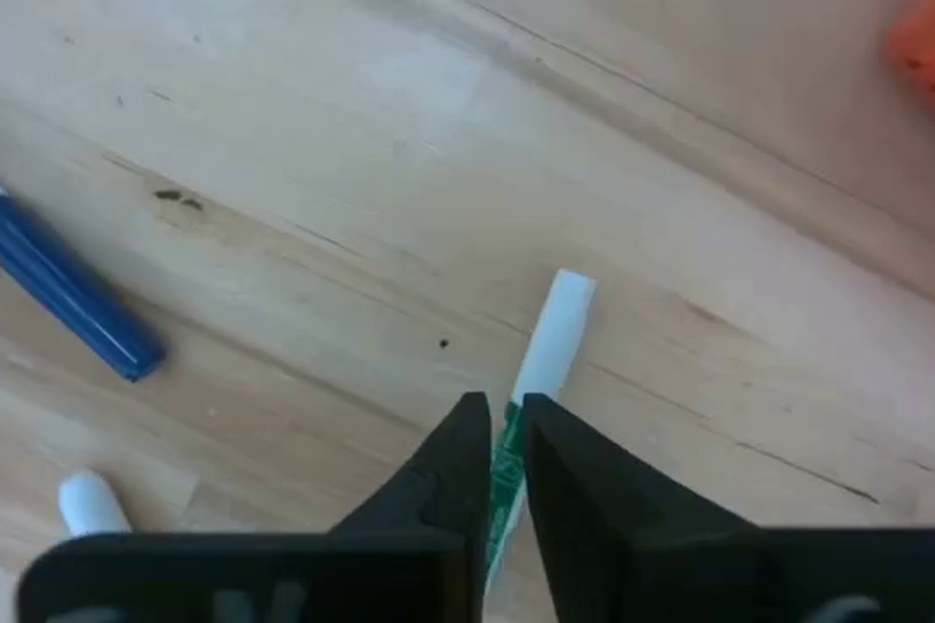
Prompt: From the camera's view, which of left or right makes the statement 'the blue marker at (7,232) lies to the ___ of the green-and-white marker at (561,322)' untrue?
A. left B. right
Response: B

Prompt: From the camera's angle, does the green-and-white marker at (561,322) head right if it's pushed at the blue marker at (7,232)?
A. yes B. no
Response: B

